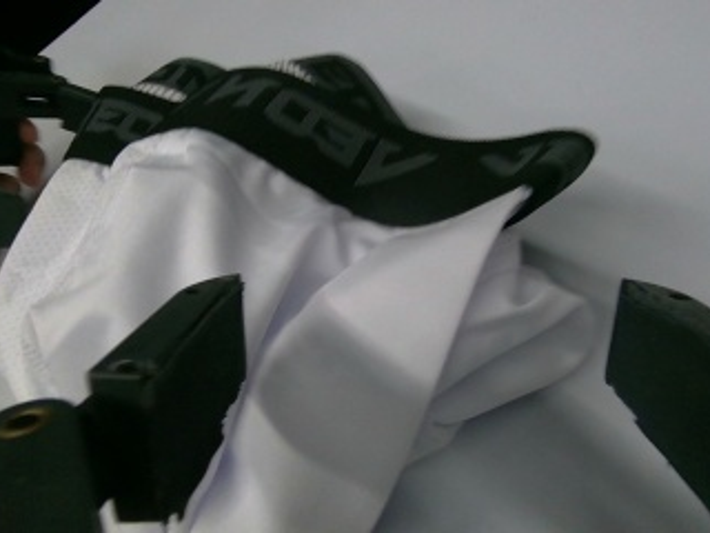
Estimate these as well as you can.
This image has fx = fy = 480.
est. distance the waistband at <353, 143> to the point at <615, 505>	11.8cm
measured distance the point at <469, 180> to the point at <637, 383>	6.4cm
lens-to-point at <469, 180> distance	12.6cm
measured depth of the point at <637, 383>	8.3cm
